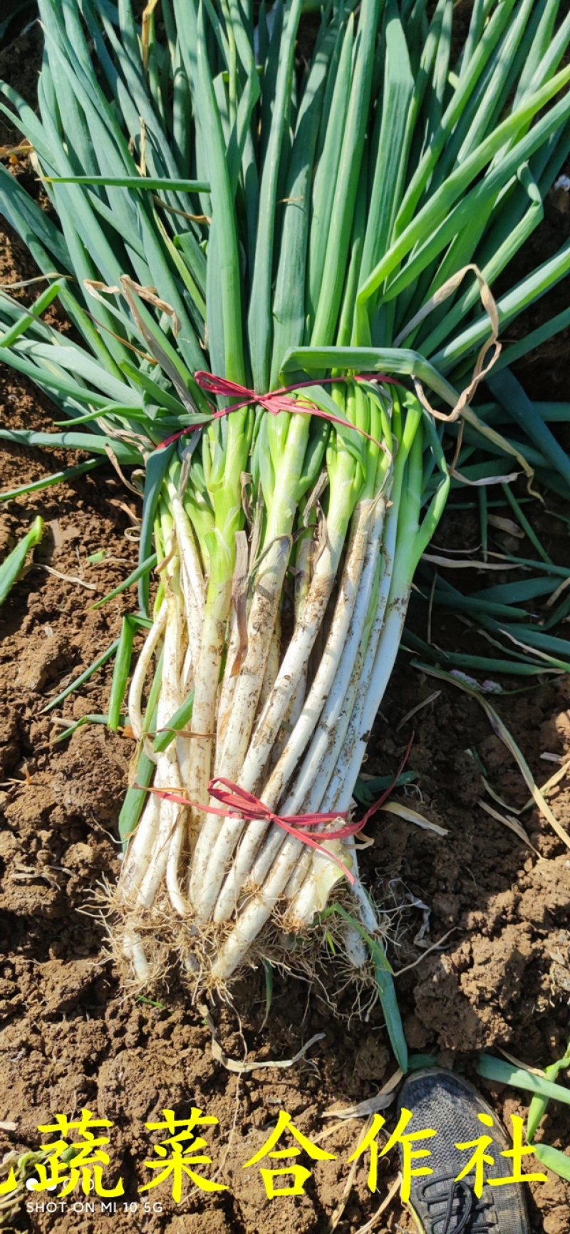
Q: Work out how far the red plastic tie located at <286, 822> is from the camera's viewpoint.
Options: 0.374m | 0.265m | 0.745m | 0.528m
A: 0.745m
